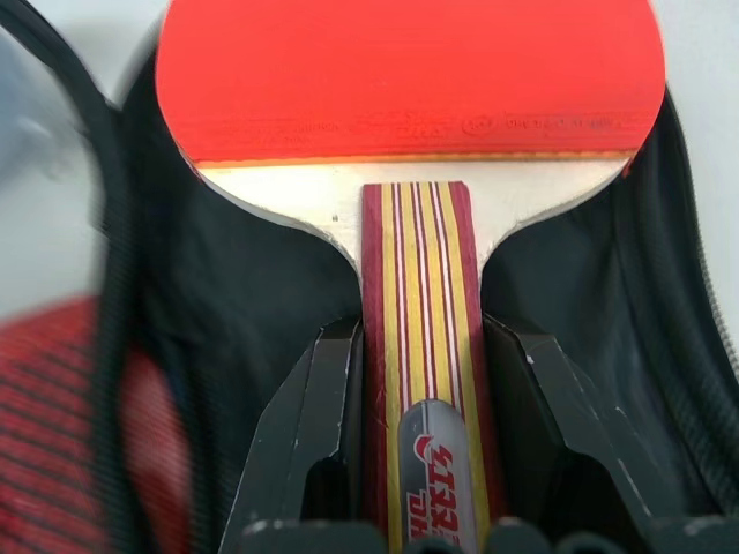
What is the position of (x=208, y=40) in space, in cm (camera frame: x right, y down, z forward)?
(-3.9, -6.0, 11.4)

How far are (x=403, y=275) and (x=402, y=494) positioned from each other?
1.55 inches

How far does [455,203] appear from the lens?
10.0 cm

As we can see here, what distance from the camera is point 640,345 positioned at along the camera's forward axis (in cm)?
11.5

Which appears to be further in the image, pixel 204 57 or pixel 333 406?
pixel 204 57

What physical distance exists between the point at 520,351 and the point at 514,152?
0.057 meters

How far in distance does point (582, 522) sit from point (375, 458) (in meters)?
0.032

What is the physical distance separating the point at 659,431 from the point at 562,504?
2.37 inches

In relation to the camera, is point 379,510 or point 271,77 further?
point 271,77

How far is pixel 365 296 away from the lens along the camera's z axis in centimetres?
9.1

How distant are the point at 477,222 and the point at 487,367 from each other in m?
0.035

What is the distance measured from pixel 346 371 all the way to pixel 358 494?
0.019m

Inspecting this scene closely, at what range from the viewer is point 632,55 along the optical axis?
115 mm

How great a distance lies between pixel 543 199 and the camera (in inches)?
4.18

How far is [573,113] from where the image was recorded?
11.2cm

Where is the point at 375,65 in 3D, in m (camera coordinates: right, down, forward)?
(0.003, -0.053, 0.114)

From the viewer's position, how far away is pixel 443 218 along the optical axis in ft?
0.321

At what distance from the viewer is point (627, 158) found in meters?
0.110

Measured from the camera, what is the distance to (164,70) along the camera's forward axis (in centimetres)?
11.3

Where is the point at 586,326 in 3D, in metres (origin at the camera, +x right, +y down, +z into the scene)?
(0.057, 0.012, 0.117)

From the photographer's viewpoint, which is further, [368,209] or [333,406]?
[368,209]
